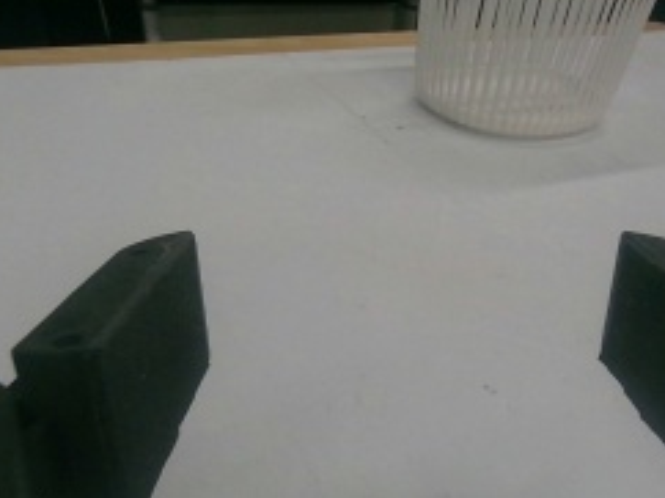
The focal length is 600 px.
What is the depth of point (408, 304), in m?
0.221
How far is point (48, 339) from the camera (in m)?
0.073
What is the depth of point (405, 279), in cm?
23.3
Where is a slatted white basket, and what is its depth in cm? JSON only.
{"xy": [523, 42], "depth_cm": 30.7}
